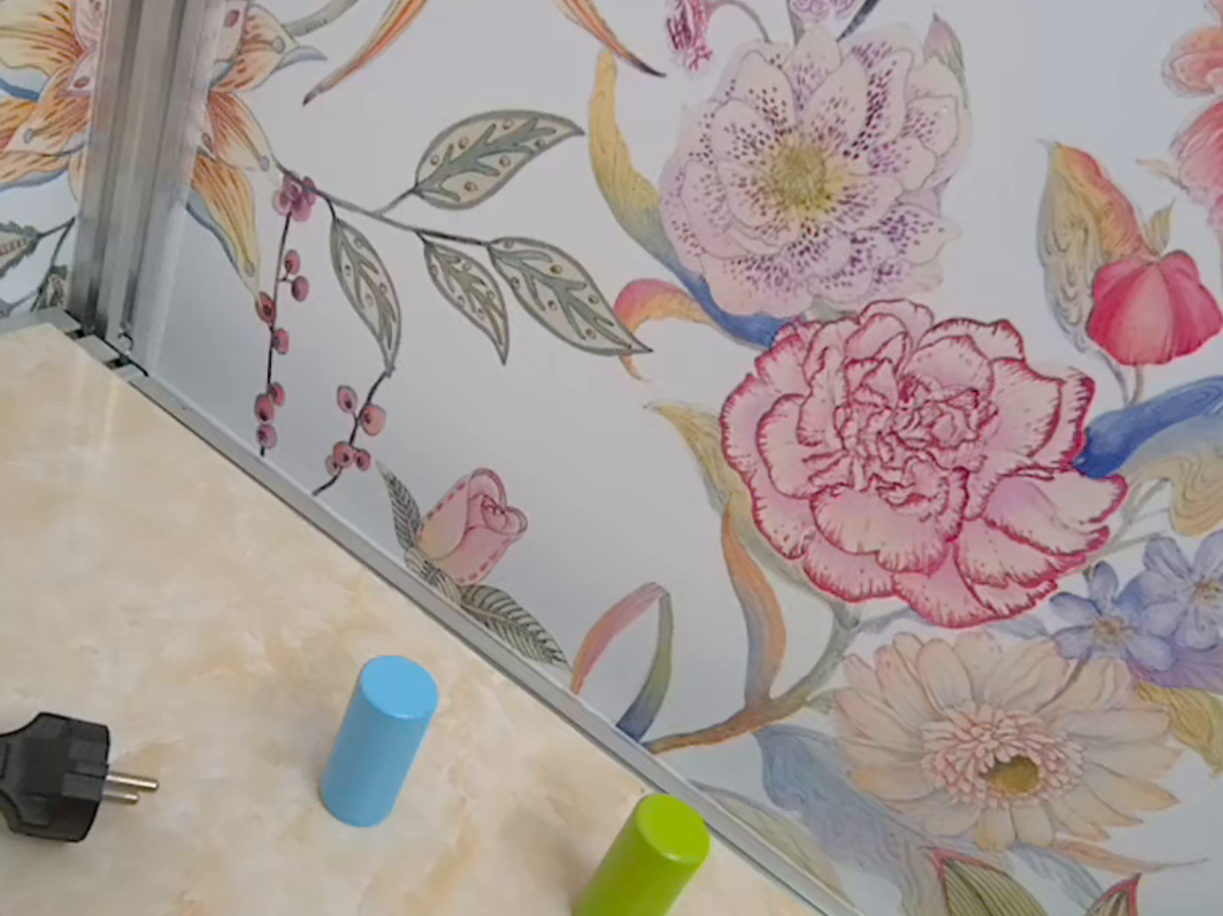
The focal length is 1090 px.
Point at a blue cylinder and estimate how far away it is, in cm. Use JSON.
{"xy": [388, 718], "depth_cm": 37.7}
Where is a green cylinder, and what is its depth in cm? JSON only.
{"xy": [667, 845], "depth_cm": 38.4}
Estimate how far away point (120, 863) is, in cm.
35.8
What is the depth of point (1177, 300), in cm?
39.5
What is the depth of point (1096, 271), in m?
0.40
